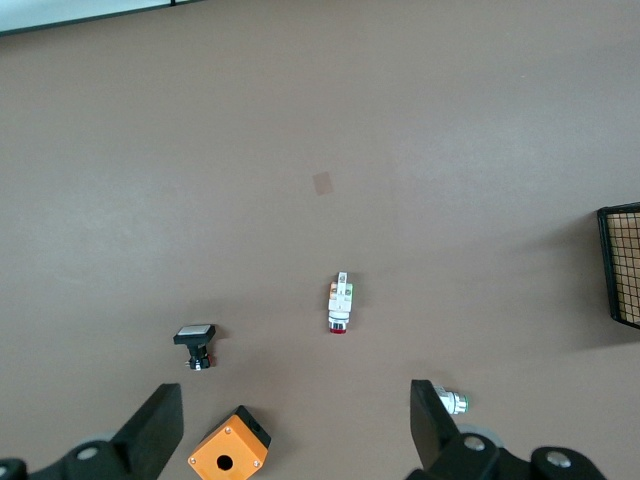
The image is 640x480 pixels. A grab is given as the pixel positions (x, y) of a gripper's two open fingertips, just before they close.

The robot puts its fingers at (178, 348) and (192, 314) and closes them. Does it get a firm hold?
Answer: Yes

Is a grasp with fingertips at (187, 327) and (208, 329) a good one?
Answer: No

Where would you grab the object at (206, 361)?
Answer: [[170, 340], [224, 342]]

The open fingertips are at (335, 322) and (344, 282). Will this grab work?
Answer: No

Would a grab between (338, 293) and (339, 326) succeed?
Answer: No

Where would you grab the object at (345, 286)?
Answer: [[322, 300], [357, 302]]

